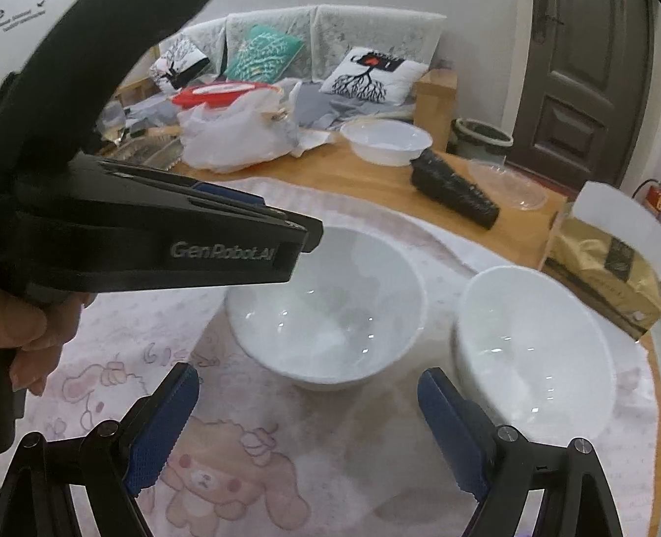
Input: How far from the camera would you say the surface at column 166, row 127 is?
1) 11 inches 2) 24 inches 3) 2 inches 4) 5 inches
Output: 2
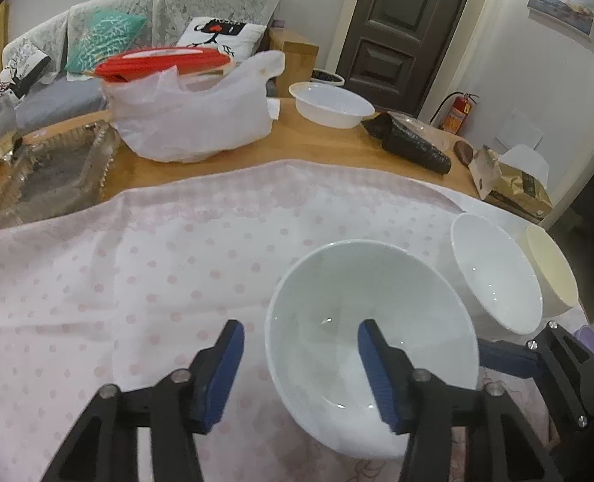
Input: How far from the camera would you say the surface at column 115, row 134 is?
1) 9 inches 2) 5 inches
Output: 1
